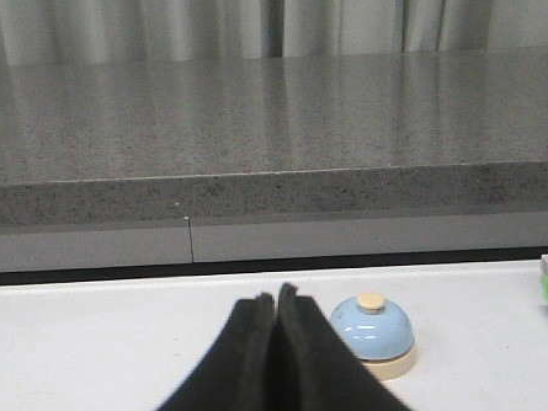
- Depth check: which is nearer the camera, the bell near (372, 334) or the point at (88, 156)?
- The bell near (372, 334)
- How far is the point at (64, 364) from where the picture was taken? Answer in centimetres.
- 43.2 cm
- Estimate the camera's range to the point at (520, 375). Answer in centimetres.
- 40.3 cm
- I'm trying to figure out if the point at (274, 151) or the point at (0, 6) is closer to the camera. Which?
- The point at (274, 151)
